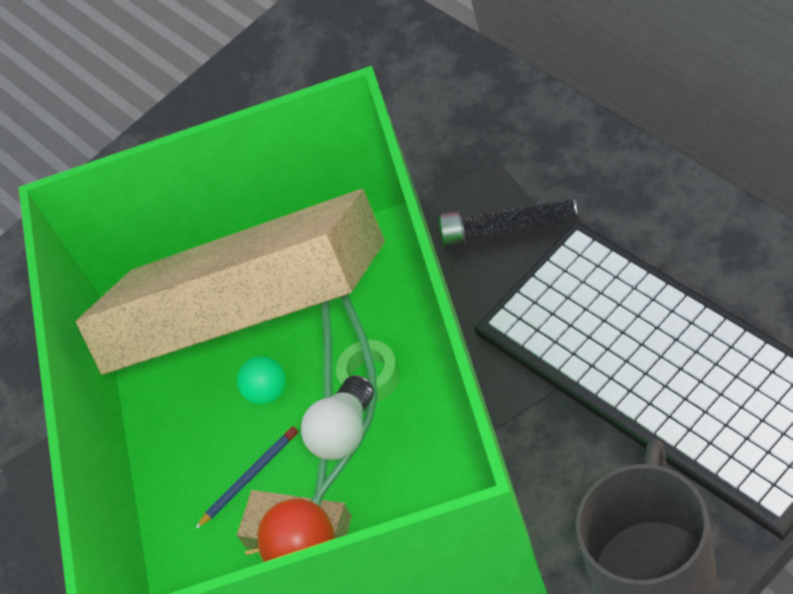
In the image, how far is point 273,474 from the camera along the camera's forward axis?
1.24 meters

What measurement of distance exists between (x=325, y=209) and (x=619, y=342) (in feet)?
0.83

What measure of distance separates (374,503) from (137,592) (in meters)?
0.19

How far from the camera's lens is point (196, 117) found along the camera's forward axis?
4.856 feet

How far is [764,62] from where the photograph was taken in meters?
1.42

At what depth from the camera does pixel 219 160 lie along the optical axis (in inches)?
49.76

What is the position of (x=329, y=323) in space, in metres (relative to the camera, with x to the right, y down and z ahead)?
(-0.053, 0.021, 1.213)

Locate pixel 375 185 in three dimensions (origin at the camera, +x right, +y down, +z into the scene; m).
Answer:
(-0.018, -0.096, 1.333)

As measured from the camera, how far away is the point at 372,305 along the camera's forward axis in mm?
1306

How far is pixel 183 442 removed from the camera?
1273 mm

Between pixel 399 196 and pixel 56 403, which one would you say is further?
pixel 399 196

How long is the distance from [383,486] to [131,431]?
0.23 m

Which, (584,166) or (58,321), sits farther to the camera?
(584,166)

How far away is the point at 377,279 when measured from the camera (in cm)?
132.0

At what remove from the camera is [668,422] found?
1165mm

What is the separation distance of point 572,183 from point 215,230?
0.31 metres

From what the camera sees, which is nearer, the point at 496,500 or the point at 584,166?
the point at 496,500
